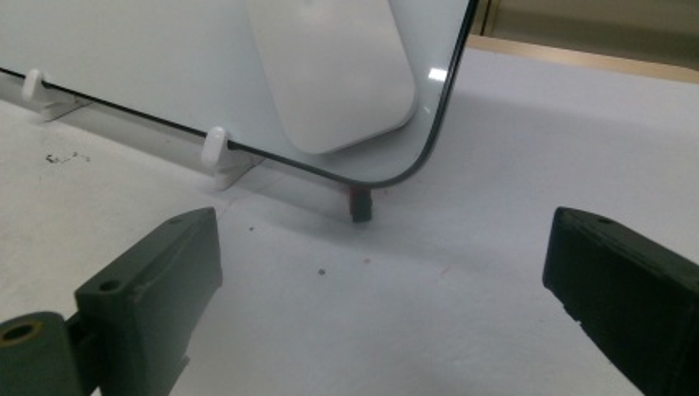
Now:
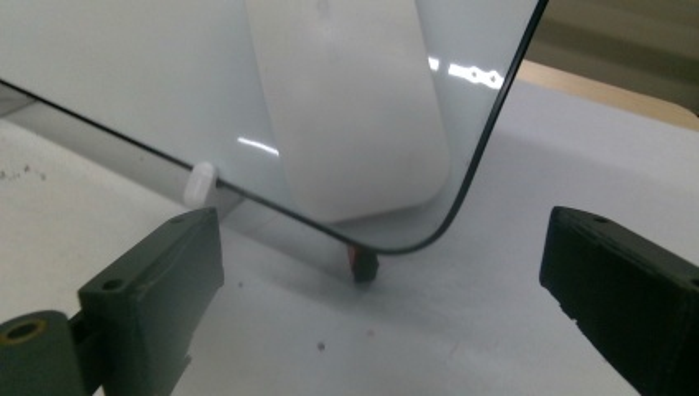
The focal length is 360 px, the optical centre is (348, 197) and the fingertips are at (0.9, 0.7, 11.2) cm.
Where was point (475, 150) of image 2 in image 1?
[444, 85]
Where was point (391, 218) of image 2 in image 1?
[376, 151]
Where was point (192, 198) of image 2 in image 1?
[207, 159]
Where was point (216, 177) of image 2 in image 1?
[227, 138]
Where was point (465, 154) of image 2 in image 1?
[436, 89]
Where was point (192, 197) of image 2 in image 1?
[207, 157]
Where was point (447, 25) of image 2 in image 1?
out of view
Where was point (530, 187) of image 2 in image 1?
[523, 141]
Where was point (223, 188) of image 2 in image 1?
[234, 150]
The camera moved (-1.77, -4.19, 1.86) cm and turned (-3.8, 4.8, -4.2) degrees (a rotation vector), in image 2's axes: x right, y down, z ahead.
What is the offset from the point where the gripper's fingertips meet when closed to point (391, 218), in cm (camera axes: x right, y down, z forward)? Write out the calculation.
Same point in image 1: (376, 151)
Lens distortion: small
With the camera's turn undone = (376, 151) rotated by (3.8, -4.8, 4.2) degrees = (350, 128)
Shift in y = 128 − 218 = -90 px
Pixels from centre = 128 − 197 = -69 px
Depth = (focal length × move down − pixels from centre × move ahead) ÷ shift = (360 × (-4.19) − (-69) × 1.86) ÷ (-90) = (-1508.4 − (-128.34)) ÷ (-90) = -1380.06 ÷ (-90) = 15.3 cm
Right of the camera = (x − centre x) × depth ÷ focal length = (391 − 348) × 15.3 ÷ 360 = 1.8 cm
Down from the camera = (y − centre y) × depth ÷ focal length = (218 − 197) × 15.3 ÷ 360 = 0.9 cm
From the fingertips = (right, down, depth) − fingertips = (1.8, 0.9, 15.3) − (0.9, 0.7, 11.2) = (0.9, 0.2, 4.1) cm
Between the fingers? no
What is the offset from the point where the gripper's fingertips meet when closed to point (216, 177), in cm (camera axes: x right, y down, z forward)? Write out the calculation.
Same point in image 1: (227, 138)
Lens distortion: small
With the camera's turn undone = (227, 138) rotated by (3.8, -4.8, 4.2) degrees = (196, 101)
Shift in y = 101 − 177 = -76 px
Pixels from centre = 101 − 197 = -96 px
Depth = (focal length × move down − pixels from centre × move ahead) ÷ shift = (360 × (-4.19) − (-96) × 1.86) ÷ (-76) = (-1508.4 − (-178.56)) ÷ (-76) = -1329.84 ÷ (-76) = 17.5 cm
Right of the camera = (x − centre x) × depth ÷ focal length = (216 − 348) × 17.5 ÷ 360 = -6.4 cm
Down from the camera = (y − centre y) × depth ÷ focal length = (177 − 197) × 17.5 ÷ 360 = -1.0 cm
From the fingertips = (right, down, depth) − fingertips = (-6.4, -1.0, 17.5) − (0.9, 0.7, 11.2) = (-7.3, -1.7, 6.3) cm
Between the fingers? no
